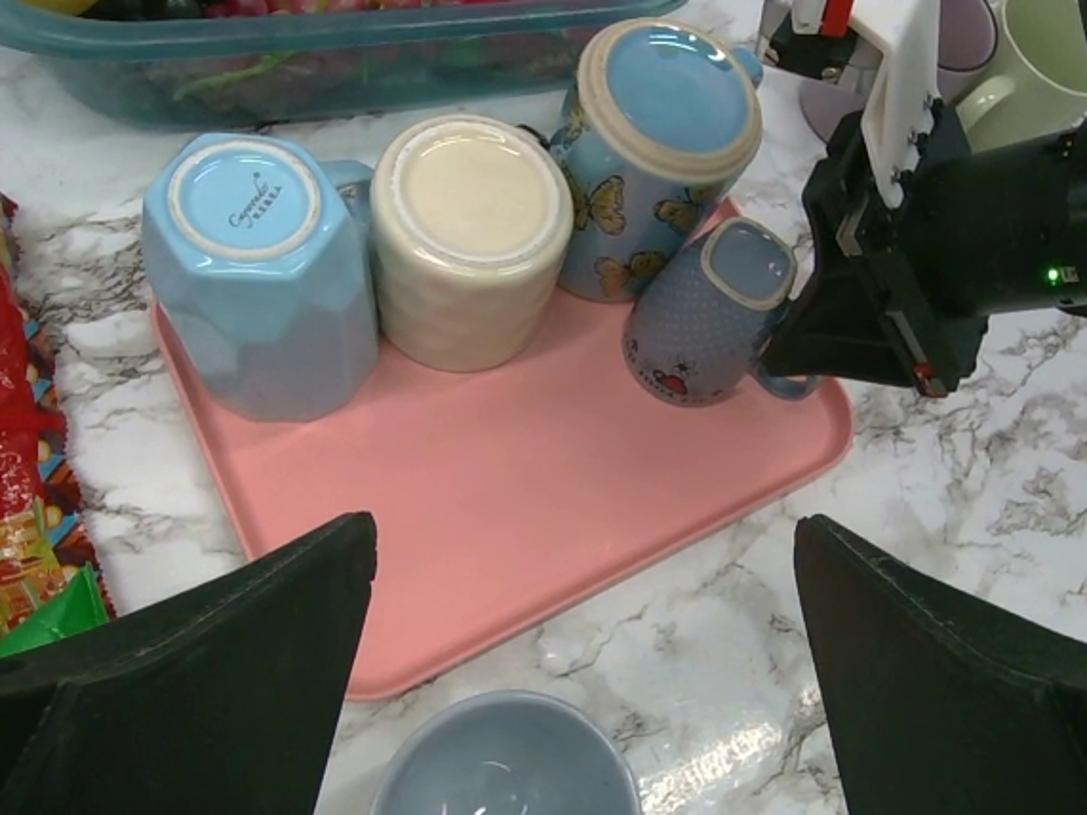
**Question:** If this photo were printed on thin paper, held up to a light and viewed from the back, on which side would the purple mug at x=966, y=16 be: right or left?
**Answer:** left

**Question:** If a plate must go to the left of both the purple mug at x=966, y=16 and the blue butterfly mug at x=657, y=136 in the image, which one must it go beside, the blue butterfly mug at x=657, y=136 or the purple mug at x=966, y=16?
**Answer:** the blue butterfly mug

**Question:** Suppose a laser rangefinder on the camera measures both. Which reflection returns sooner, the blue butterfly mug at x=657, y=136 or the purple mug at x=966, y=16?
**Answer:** the blue butterfly mug

